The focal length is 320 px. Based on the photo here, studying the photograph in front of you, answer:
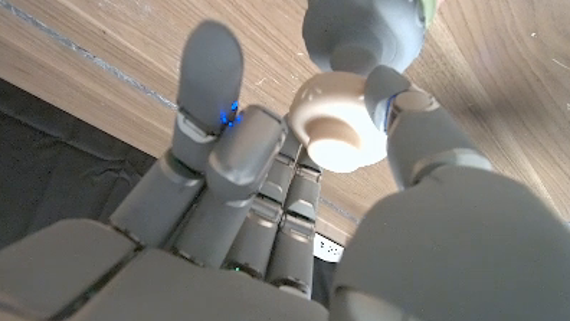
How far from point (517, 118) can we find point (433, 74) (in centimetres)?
9.5

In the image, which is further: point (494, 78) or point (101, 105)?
point (101, 105)

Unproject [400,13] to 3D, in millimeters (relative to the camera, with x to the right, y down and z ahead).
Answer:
(50, -58, 150)

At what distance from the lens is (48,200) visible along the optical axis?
553 mm

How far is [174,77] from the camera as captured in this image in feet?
1.33

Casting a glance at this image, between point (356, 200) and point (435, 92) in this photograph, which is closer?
point (435, 92)

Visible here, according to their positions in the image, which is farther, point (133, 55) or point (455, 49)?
point (133, 55)

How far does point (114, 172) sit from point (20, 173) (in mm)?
152

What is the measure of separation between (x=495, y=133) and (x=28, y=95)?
2.354 ft

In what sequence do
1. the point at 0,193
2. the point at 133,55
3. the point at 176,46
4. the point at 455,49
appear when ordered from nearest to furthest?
the point at 455,49
the point at 176,46
the point at 133,55
the point at 0,193

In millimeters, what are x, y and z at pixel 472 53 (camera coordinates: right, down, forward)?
(146, -75, 268)

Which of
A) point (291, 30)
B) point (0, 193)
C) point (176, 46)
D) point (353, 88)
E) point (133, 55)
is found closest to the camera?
point (353, 88)

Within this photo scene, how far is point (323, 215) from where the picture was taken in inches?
29.18

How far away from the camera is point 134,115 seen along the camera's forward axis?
0.53 metres

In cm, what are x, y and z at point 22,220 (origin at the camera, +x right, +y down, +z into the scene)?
(-45.1, 9.6, 52.1)

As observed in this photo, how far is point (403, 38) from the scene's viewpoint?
0.16 meters

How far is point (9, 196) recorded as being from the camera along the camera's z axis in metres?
0.52

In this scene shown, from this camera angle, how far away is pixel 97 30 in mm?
365

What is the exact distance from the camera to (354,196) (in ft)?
1.95

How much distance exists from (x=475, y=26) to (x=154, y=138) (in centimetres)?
52.6

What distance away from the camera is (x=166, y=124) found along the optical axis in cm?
53.1

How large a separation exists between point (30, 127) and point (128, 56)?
0.32 m

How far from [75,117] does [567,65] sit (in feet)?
2.33
